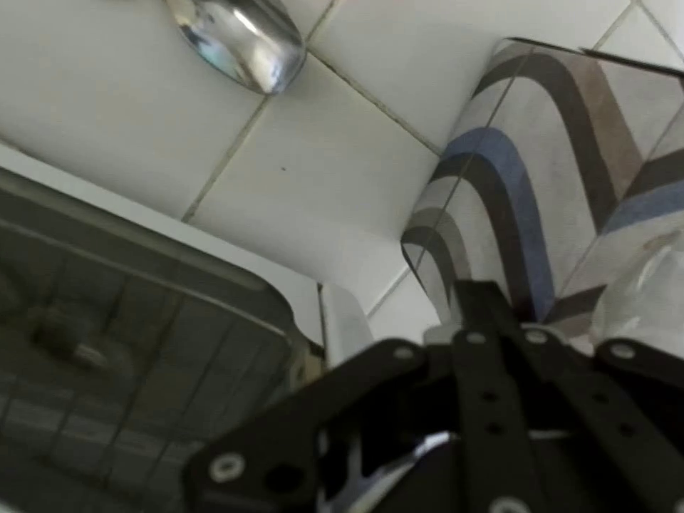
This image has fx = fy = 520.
The camera sees point x=194, y=99 at a depth of 0.240 m.
The camera sees point x=306, y=336 at a depth of 0.211 m.
The camera sees point x=459, y=219 at a depth of 0.223 m.
The camera sees point x=140, y=401 at a depth of 0.227 m.
The camera sees point x=454, y=77 at a depth of 0.245 m.
